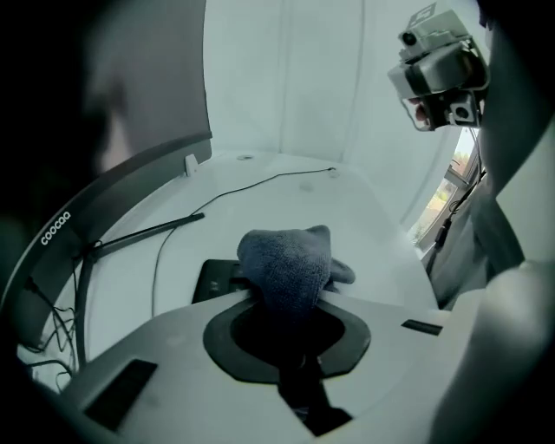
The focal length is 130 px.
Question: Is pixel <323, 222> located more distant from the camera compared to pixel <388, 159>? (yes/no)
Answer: no

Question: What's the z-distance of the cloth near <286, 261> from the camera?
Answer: 8.1 cm

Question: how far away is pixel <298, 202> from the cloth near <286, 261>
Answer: 19.1 cm

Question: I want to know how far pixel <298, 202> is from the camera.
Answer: 25.8 cm

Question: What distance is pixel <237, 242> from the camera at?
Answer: 17.5 cm

